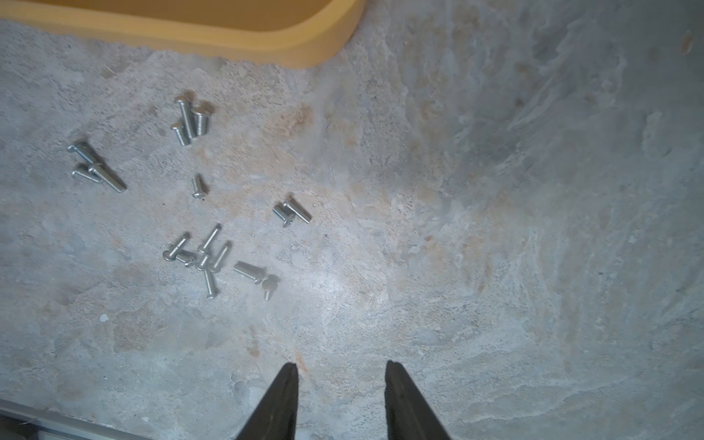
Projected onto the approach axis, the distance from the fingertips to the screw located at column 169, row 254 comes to 10.2 cm.
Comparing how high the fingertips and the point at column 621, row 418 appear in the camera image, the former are higher.
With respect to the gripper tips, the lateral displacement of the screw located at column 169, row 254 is 13.5 cm to the left.
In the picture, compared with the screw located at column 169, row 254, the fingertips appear lower.
